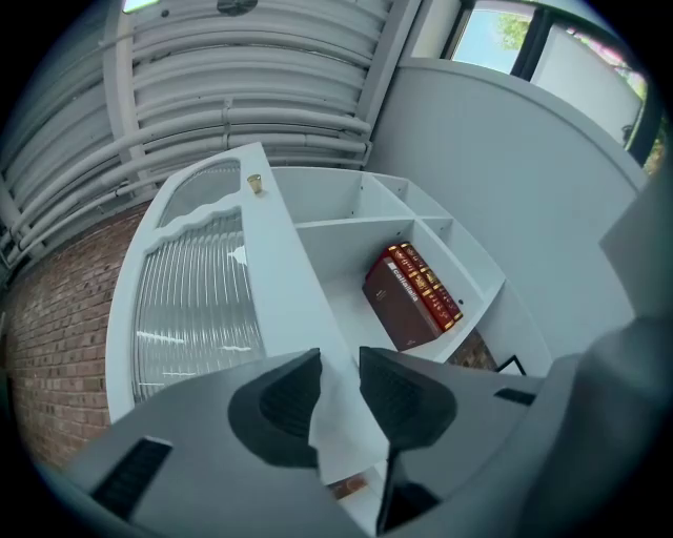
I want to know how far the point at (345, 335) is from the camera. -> 43.4 centimetres
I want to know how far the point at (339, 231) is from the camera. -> 35.1 centimetres
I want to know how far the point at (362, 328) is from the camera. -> 45.9 centimetres
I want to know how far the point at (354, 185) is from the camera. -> 62.4 centimetres
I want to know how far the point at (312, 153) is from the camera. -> 101.9 centimetres
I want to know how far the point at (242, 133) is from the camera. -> 75.4 centimetres
